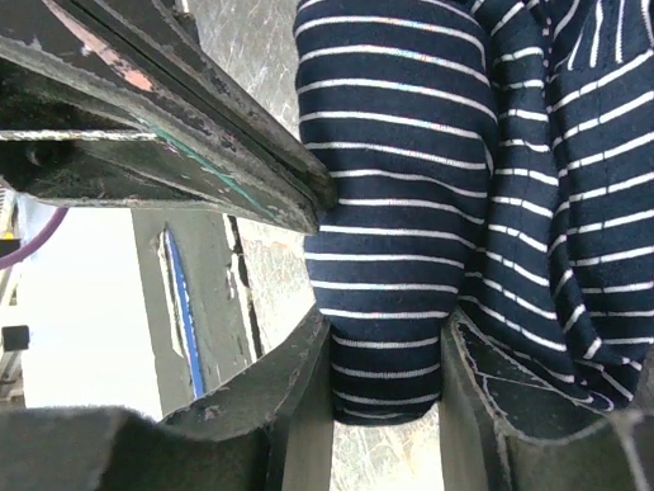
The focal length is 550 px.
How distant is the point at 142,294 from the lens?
352mm

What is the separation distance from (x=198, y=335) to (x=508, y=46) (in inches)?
8.94

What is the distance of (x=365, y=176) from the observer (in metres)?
0.115

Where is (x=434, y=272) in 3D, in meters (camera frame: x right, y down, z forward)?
(0.023, 0.006, 0.115)

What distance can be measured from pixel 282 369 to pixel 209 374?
19.7 centimetres

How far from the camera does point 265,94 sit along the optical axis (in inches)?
9.32

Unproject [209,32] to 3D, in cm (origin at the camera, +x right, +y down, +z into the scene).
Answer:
(-5.7, -10.6, 28.1)

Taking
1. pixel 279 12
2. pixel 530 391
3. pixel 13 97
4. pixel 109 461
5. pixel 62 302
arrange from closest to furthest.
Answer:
pixel 109 461 → pixel 530 391 → pixel 13 97 → pixel 279 12 → pixel 62 302

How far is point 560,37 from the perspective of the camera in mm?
110

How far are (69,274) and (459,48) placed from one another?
0.475m

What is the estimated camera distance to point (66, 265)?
51.4 cm

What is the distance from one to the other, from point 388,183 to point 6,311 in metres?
0.742

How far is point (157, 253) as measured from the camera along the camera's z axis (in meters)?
0.328

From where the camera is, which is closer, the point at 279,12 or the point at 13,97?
the point at 13,97

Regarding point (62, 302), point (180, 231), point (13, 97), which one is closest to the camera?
point (13, 97)

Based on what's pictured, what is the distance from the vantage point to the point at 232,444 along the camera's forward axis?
0.048 metres

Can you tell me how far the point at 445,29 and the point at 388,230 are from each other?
0.043 meters

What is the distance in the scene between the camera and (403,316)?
0.378 ft

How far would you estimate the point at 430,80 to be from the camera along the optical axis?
111mm

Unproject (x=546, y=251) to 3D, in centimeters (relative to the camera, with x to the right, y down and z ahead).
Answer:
(4.4, 0.1, 10.6)

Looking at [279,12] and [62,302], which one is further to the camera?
[62,302]

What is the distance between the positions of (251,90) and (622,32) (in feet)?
0.576

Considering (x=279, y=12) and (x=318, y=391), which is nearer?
(x=318, y=391)
